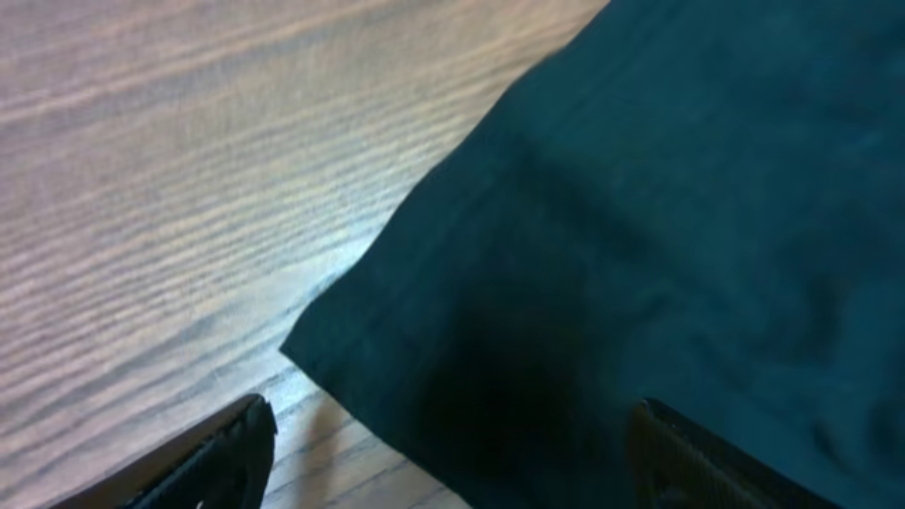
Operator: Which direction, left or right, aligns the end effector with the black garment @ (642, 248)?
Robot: Right
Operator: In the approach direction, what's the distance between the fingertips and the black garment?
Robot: 6.5 cm
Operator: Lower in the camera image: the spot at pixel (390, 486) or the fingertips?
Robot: The spot at pixel (390, 486)
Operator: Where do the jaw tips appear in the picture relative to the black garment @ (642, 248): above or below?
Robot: Below
